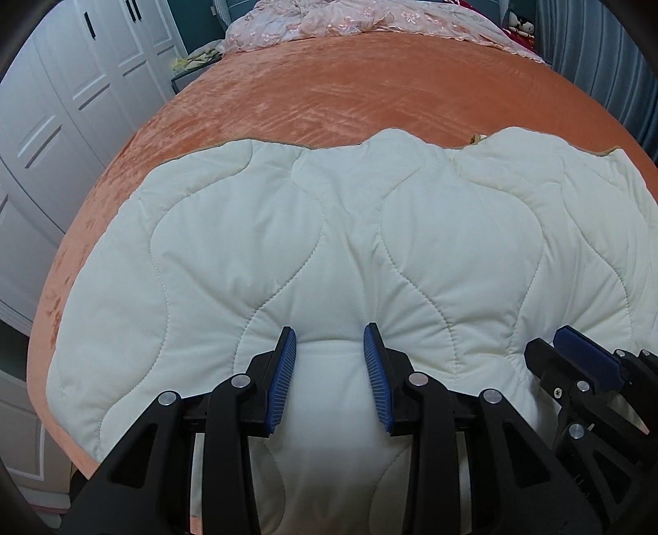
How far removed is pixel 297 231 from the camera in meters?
0.13

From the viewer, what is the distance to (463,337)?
98mm

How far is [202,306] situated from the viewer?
0.374ft

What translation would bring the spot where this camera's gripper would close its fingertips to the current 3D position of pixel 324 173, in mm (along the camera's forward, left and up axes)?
(28, 3, 96)

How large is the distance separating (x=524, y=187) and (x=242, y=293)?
0.572 feet

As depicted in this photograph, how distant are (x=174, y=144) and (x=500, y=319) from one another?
485 millimetres

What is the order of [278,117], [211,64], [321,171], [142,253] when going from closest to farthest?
[142,253] < [321,171] < [278,117] < [211,64]

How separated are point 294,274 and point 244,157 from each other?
0.11 m

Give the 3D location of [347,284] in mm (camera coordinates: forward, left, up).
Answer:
(119, -9, -8)

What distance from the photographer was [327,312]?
0.384 feet

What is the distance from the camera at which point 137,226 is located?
0.13 metres

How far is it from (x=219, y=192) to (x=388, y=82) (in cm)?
37.8

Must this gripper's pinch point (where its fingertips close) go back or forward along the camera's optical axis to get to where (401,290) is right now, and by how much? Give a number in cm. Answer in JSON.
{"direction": "back", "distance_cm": 2.0}

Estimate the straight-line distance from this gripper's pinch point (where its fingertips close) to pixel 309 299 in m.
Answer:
0.02

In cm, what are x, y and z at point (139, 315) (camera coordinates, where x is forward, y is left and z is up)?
(10.7, 10.2, -2.6)

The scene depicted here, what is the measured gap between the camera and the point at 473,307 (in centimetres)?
9.9

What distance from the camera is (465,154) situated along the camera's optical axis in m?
0.15

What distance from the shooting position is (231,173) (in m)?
0.16

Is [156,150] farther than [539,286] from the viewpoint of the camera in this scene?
Yes

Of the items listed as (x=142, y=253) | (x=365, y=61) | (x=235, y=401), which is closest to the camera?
(x=235, y=401)

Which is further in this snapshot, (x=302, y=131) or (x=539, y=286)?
(x=302, y=131)

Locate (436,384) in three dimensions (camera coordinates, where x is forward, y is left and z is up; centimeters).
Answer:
(7.0, -3.5, -3.8)

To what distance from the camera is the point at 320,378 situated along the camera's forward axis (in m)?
0.10

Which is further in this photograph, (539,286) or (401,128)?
(401,128)

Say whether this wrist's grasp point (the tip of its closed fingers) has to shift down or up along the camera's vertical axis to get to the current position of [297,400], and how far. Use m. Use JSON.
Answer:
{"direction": "down", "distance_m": 0.020}

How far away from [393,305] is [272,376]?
0.201ft

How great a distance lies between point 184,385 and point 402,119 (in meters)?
0.34
